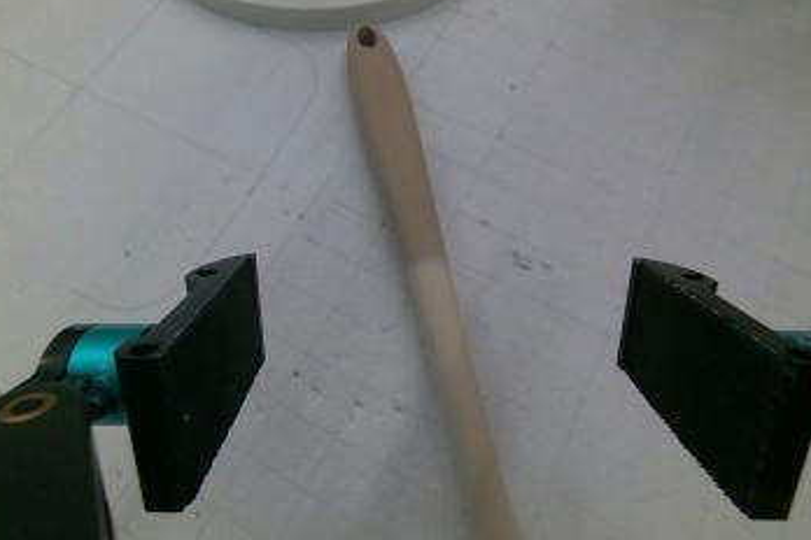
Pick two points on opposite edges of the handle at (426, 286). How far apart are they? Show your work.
Real size: about 1.6 cm
Endpoints: (408, 291), (451, 280)
Size in pixels = sqrt((451 - 408)^2 + (291 - 280)^2) = 44 px
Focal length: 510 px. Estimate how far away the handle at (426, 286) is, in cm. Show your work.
Depth = focal length * real size / size in pixels = 510 * 1.6 / 44 = 18.5 cm
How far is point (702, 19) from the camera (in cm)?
23.9
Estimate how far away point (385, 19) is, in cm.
23.9
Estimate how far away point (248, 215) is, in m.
0.205
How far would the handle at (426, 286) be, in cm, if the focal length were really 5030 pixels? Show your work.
Depth = focal length * real size / size in pixels = 5030 * 1.6 / 44 = 182.9 cm
